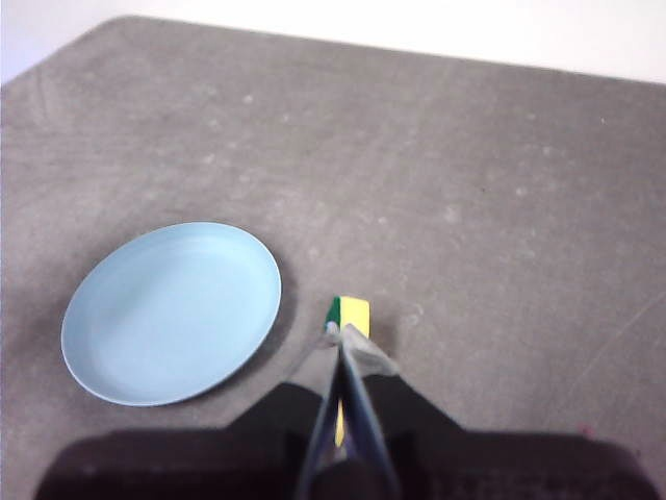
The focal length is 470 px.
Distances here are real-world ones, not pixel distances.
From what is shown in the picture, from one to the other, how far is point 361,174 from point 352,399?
483 mm

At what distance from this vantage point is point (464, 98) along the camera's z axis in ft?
2.152

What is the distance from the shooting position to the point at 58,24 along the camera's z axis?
0.908 metres

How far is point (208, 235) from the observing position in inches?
19.50

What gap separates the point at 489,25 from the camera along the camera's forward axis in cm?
68.2

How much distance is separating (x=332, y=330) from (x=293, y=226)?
1.281ft

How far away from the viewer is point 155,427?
1.258 feet

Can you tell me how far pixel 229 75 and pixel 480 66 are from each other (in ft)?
1.273

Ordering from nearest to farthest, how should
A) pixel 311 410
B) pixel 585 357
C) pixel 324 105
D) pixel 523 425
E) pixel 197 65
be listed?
1. pixel 311 410
2. pixel 523 425
3. pixel 585 357
4. pixel 324 105
5. pixel 197 65

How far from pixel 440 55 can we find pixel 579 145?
27.9 cm

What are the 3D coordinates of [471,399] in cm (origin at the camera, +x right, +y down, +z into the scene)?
(10.5, 12.1, 37.9)

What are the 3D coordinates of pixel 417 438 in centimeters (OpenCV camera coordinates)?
(1.0, 2.4, 5.9)

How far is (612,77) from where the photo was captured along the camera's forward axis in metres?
0.662

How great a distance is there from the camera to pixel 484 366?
39.6 centimetres

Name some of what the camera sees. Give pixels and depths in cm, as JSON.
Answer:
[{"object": "sponge", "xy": [349, 309], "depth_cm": 36.7}, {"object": "plate", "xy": [172, 309], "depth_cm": 45.1}]

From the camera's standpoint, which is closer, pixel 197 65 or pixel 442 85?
pixel 442 85

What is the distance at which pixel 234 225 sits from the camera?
528mm

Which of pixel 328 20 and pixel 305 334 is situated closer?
pixel 305 334
